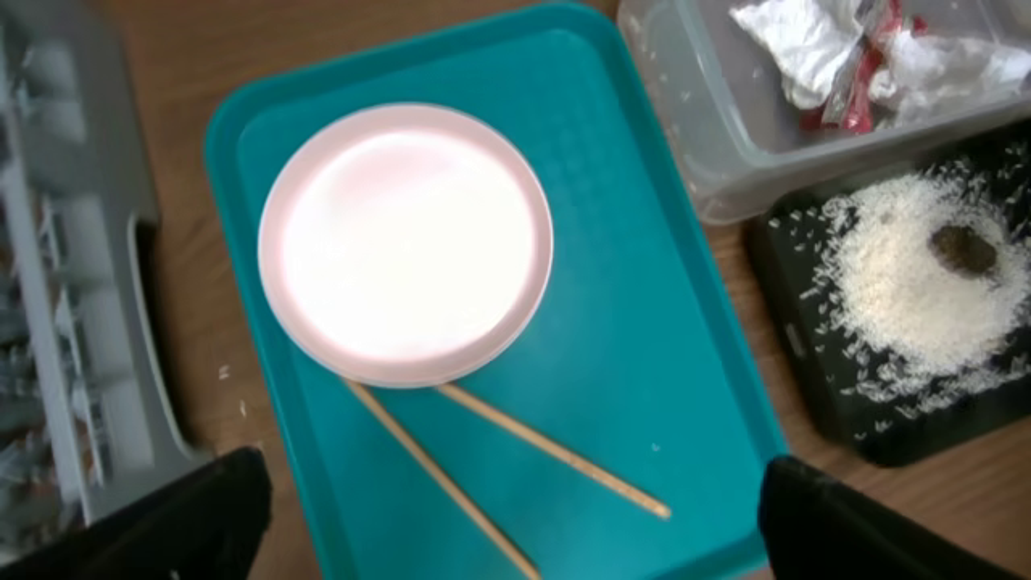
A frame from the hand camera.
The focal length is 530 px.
The white round plate measures 189 mm across.
As the crow flies, the white round plate located at (406,240) to the teal tray located at (624,372) is 172 mm.
